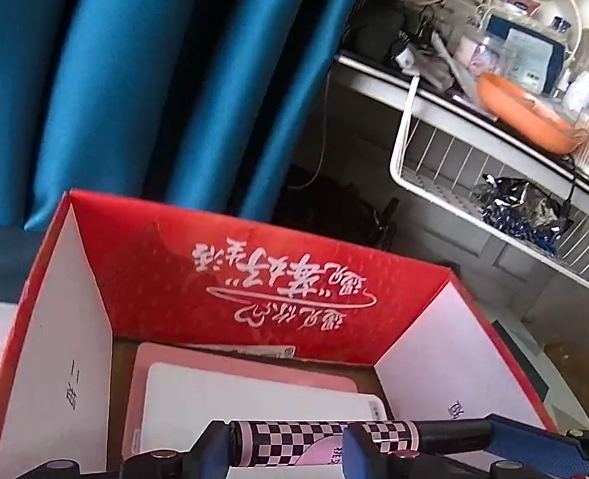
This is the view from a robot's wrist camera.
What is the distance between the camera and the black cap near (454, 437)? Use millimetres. 181 millimetres
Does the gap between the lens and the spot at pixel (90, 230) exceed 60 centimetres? No
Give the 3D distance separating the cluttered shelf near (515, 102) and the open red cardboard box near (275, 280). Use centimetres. 34.0 centimetres
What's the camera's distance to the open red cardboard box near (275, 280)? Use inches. 13.6 inches
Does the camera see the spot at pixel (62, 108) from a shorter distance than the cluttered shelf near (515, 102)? Yes
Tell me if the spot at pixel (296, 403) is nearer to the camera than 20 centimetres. No
